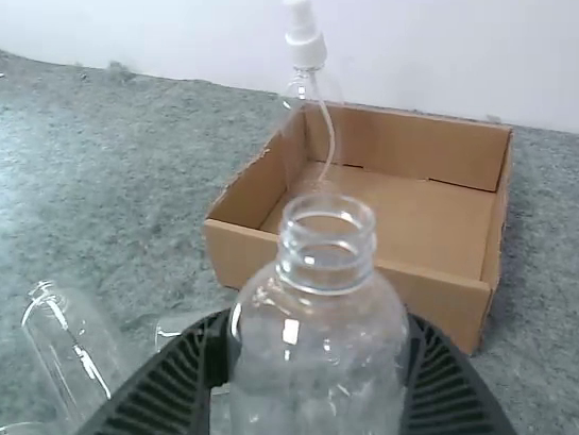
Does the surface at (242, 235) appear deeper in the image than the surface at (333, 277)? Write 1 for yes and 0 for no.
1

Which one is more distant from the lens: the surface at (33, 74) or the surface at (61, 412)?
the surface at (33, 74)

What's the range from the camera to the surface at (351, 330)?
around 0.111 m

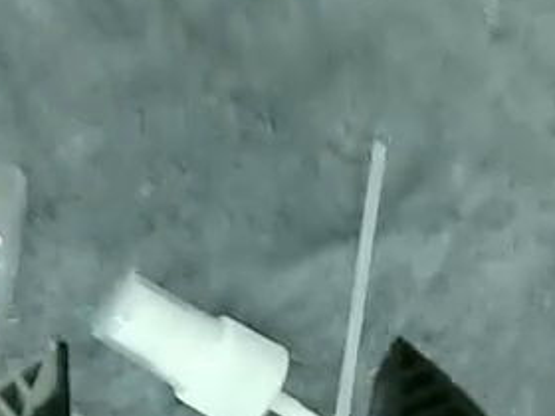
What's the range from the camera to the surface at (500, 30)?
around 0.233 m

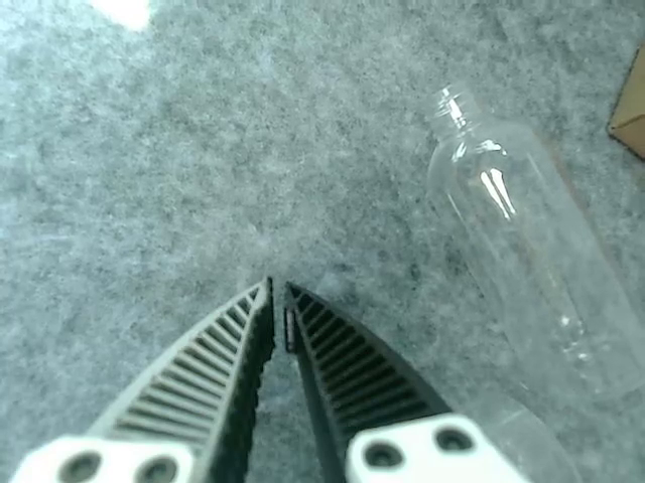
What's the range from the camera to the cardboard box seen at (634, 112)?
around 0.177 m

